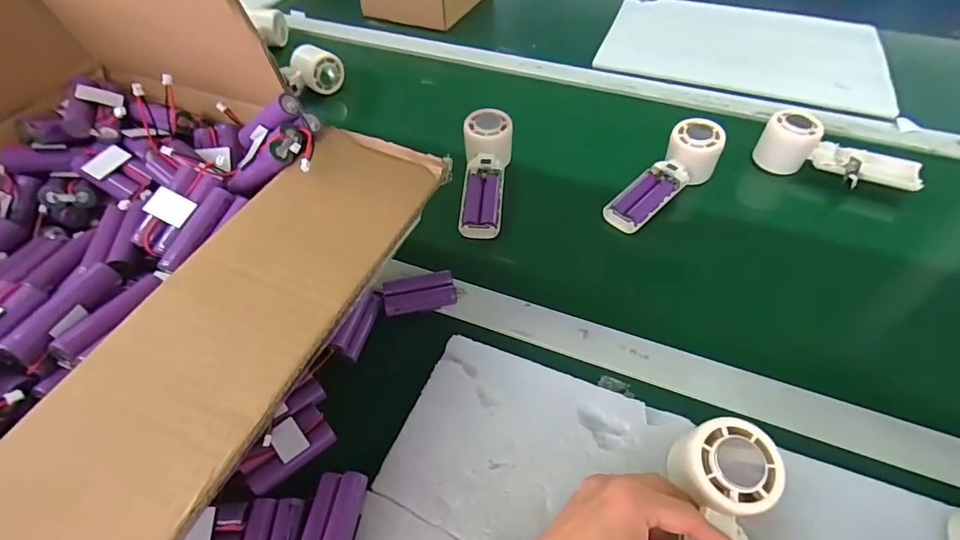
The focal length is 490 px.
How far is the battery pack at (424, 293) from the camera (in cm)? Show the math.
Opposite edges: (383, 301), (456, 287)
Actual size ≈ 7.0 cm
Size in pixels = √((456 - 383)² + (301 - 287)²) = 74 px
Depth = focal length × actual size / size in pixels = 490 × 7.0 / 74 = 46.4 cm
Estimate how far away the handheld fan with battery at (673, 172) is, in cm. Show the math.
Opposite edges: (717, 123), (622, 232)
Actual size ≈ 16.3 cm
Size in pixels = √((717 - 622)² + (232 - 123)²) = 145 px
Depth = focal length × actual size / size in pixels = 490 × 16.3 / 145 = 55.1 cm
